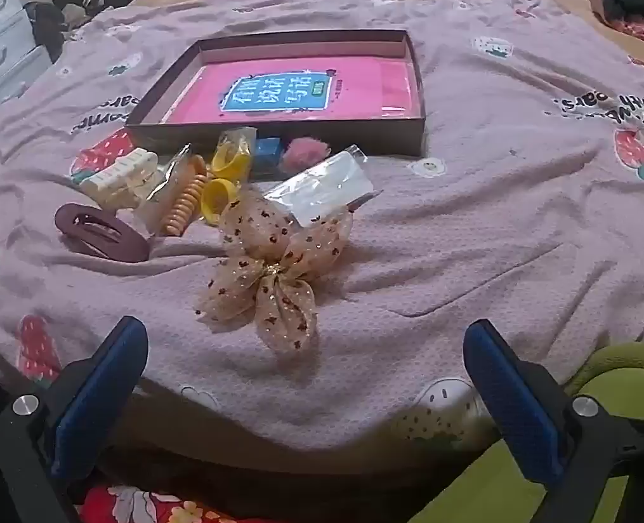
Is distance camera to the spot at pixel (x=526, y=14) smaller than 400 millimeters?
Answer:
No
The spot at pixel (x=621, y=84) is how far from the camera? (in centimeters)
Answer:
37.4 centimeters.
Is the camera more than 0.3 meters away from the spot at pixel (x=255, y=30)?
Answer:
Yes
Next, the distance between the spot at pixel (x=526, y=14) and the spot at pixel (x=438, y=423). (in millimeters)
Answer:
Close to 714 millimeters.
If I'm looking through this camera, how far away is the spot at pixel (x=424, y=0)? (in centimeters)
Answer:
Close to 59.6 centimeters.
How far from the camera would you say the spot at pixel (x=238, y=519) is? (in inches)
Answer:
Depth: 11.5 inches.
